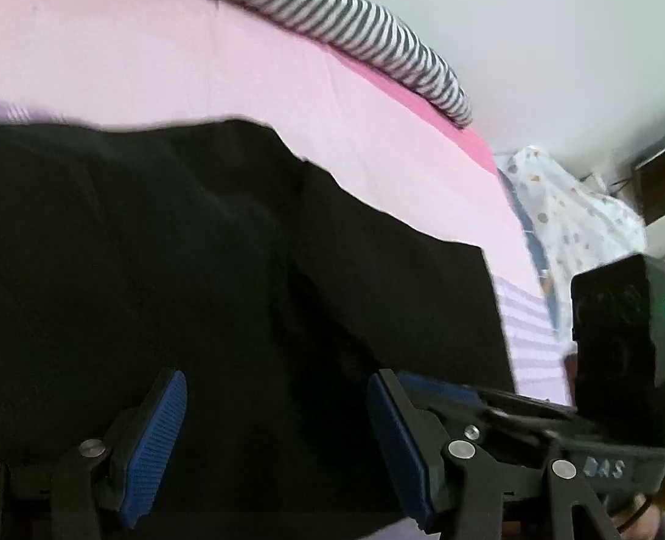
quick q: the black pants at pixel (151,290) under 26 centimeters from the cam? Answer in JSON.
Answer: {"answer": true}
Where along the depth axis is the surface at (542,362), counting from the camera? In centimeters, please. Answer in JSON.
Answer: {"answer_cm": 46.4}
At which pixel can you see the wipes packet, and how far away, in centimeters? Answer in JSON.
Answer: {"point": null, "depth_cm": null}
